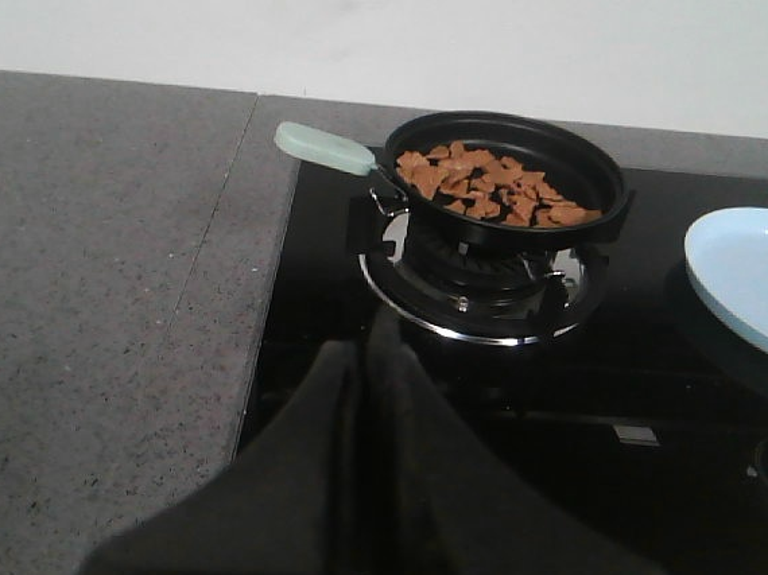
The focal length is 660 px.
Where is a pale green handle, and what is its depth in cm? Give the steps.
Position in the image: (325, 148)
Opposite edges: (275, 134), (376, 164)
Size in pixels = sqrt((376 - 275)^2 + (164 - 134)^2) = 105 px
Physical size ≈ 6.5 cm
Distance = focal length * physical size / size in pixels = 660 * 6.5 / 105 = 40.9 cm
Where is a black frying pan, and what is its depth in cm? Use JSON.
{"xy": [507, 179], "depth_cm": 46.6}
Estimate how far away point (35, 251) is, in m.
0.477
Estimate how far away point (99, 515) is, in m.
0.325
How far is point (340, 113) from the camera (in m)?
0.691
